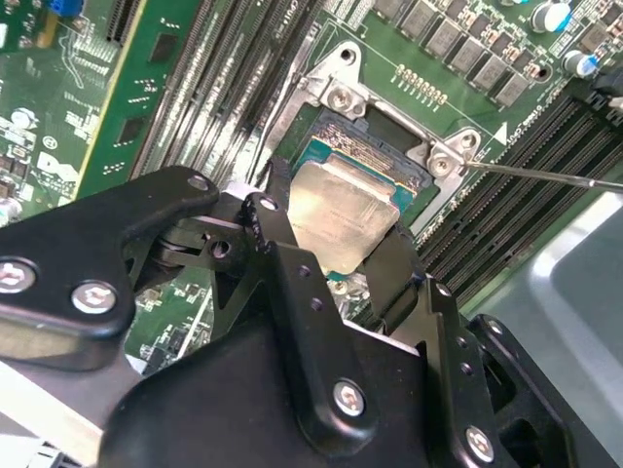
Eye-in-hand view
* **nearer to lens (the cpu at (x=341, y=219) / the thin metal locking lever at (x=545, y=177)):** The thin metal locking lever
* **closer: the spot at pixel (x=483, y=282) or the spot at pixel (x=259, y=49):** The spot at pixel (x=259, y=49)
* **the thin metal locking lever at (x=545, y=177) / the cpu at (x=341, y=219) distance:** 2.6 inches
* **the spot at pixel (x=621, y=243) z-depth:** 5.8 inches
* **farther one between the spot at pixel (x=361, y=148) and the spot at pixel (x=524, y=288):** The spot at pixel (x=524, y=288)
